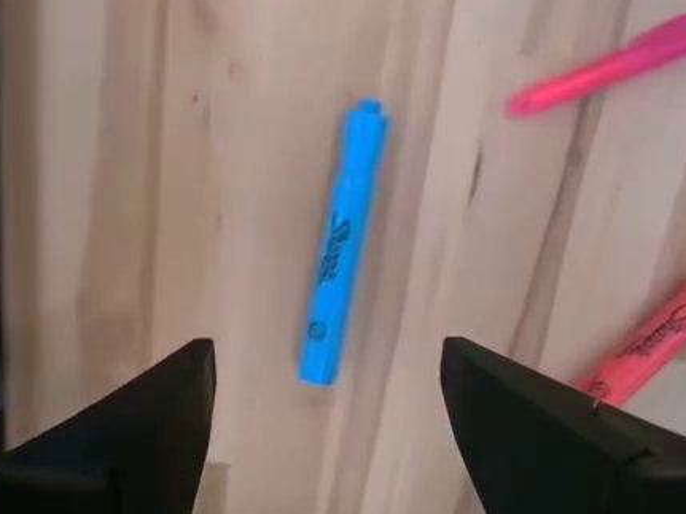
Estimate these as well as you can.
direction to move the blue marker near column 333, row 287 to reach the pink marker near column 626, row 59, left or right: right
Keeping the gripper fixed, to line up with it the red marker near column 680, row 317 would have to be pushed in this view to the left.
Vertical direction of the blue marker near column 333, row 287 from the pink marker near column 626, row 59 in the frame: down
